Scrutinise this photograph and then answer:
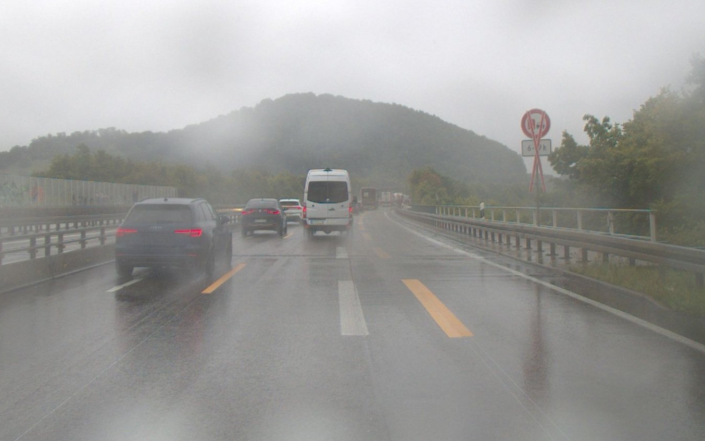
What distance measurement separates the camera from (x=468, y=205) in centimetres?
2191

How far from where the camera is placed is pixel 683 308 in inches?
427

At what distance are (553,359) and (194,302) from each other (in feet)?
35.3

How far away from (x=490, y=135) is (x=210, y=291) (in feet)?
34.7

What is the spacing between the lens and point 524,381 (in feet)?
71.1

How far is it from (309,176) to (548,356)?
43.6 feet

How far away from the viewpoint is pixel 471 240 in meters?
21.8

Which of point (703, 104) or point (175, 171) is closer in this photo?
point (175, 171)

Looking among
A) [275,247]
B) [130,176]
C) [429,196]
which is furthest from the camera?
[275,247]

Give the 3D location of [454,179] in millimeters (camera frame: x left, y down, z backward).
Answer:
(-2643, -1007, -21795)

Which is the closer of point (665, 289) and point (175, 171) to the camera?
point (665, 289)

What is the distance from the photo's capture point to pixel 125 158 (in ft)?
47.5

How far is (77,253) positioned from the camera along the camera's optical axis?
1681 cm

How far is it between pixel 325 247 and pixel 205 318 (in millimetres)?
17482

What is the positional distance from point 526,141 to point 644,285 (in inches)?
377

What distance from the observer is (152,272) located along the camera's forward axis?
14.4 meters

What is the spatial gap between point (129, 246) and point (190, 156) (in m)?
1.81

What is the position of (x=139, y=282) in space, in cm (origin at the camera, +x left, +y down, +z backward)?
(379, 104, -1495)

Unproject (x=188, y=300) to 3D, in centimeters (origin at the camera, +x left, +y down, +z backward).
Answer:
(286, 133, -1469)

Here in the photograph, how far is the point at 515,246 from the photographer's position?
71.1ft

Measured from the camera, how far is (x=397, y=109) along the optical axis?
21.8 metres

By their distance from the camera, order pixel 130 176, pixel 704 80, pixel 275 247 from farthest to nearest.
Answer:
pixel 275 247 > pixel 704 80 > pixel 130 176

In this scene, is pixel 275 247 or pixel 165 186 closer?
pixel 165 186
